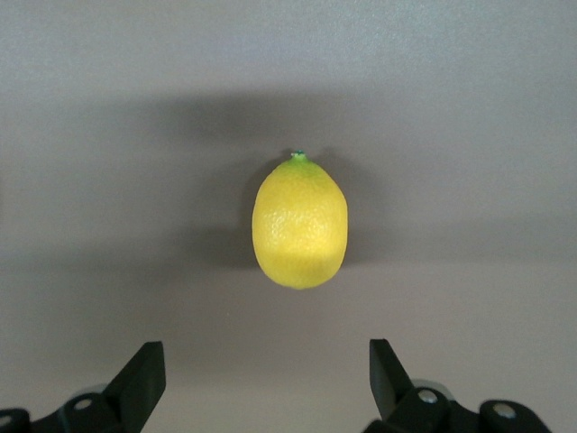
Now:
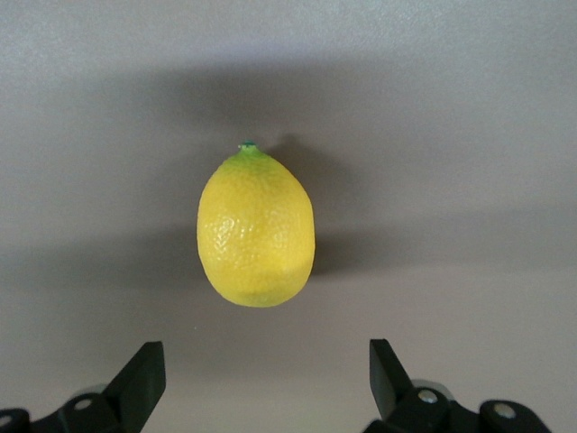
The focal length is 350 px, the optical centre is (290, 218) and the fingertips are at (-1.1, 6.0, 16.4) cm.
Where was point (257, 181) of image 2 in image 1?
[308, 182]
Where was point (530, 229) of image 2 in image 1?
[520, 234]
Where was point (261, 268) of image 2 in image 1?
[310, 251]
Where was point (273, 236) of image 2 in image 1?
[320, 226]
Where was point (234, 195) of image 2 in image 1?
[291, 191]
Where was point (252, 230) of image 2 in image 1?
[305, 220]
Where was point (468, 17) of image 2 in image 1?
[475, 64]
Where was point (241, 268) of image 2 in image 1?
[293, 251]
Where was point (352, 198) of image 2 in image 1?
[376, 201]
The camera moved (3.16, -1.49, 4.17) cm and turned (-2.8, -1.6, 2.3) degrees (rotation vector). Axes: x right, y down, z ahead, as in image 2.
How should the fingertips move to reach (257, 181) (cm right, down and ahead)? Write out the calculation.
In image 1: (308, 182)
Lens distortion: small
Without the rotation = (308, 182) rotated by (2.8, 1.6, -2.3) degrees = (316, 164)
Disparity in x = 316 − 257 = 59 px
Pixels from centre = 316 − 290 = 26 px
Depth = (focal length × move right − pixels from centre × move ahead) / disparity = (350 × 3.16 − 26 × 4.17) / 59 = (1106 − 108.42) / 59 = 997.58 / 59 = 16.9 cm
Right of the camera = (x − centre x) × depth / focal length = (257 − 290) × 16.9 / 350 = -1.6 cm
Down from the camera = (y − centre y) × depth / focal length = (181 − 218) × 16.9 / 350 = -1.8 cm
Offset = (right, down, depth) − fingertips = (-1.6, -1.8, 16.9) − (-1.1, 6.0, 16.4) = (-0.5, -7.8, 0.5) cm
If I closed now, would that point be between the fingertips? no
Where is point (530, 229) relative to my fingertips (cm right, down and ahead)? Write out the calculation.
In image 1: (520, 234)
Lens distortion: small
Without the rotation = (520, 234) rotated by (2.8, 1.6, -2.3) degrees = (534, 207)
Disparity in y = 207 − 229 = -22 px
Pixels from centre = 207 − 218 = -11 px
Depth = (focal length × move down − pixels from centre × move ahead) / disparity = (350 × (-1.49) − (-11) × 4.17) / (-22) = (-521.5 − (-45.87)) / (-22) = -475.63 / (-22) = 21.6 cm
Right of the camera ≈ 15.0 cm
Down from the camera ≈ 0.7 cm
Offset = (right, down, depth) − fingertips = (15.0, 0.7, 21.6) − (-1.1, 6.0, 16.4) = (16.1, -5.3, 5.2) cm
If I closed now, would that point be between the fingertips? no
